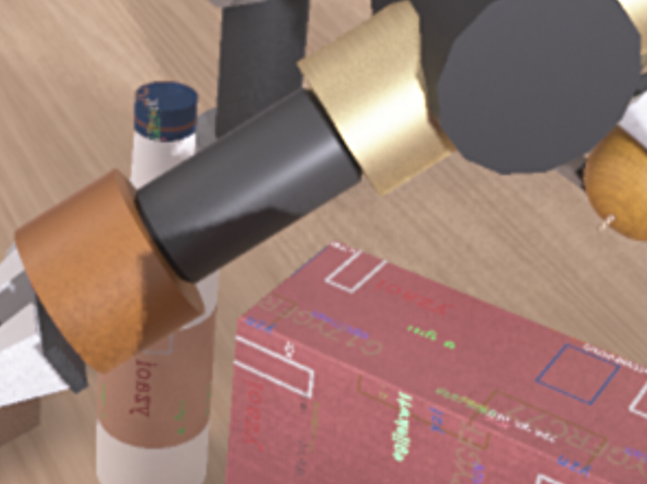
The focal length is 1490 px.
[request] Which is the closer of the two, the spot at pixel [178, 388] or the spot at pixel [218, 369]?
[reply] Of the spot at pixel [178, 388] and the spot at pixel [218, 369], the lower depth value goes to the spot at pixel [178, 388].
[request] What distance separates the spot at pixel [347, 309] from the camera?
[reply] From the viewpoint of this photo, the spot at pixel [347, 309] is 45 centimetres away.
[request] depth from camera for the spot at pixel [106, 274]
[reply] The distance from the camera to the spot at pixel [106, 274] is 52 centimetres.
[request] Depth reading at the spot at pixel [222, 150]?
[reply] The distance between the lens and the spot at pixel [222, 150] is 54 centimetres.
[request] How far away does the spot at pixel [553, 204] sit from the point where this was shot?
[reply] Looking through the camera, the spot at pixel [553, 204] is about 110 centimetres away.
[request] Distance, the spot at pixel [178, 388] to the spot at pixel [523, 204]?
[reply] The 3D distance between the spot at pixel [178, 388] and the spot at pixel [523, 204] comes to 42 centimetres.
